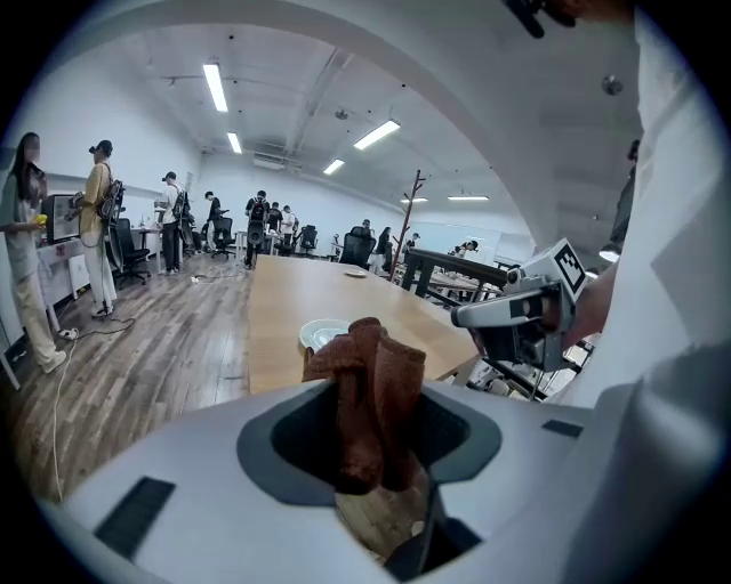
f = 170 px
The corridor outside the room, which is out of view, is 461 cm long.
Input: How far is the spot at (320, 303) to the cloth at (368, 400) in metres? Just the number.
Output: 0.45
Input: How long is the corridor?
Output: The corridor is 461 cm long.
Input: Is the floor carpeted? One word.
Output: No
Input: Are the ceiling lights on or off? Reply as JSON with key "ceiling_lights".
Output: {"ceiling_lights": "on"}
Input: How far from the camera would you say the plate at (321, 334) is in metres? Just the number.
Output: 0.36
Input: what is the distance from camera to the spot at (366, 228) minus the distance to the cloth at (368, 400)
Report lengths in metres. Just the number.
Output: 2.31
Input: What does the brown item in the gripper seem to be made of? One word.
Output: Fabric
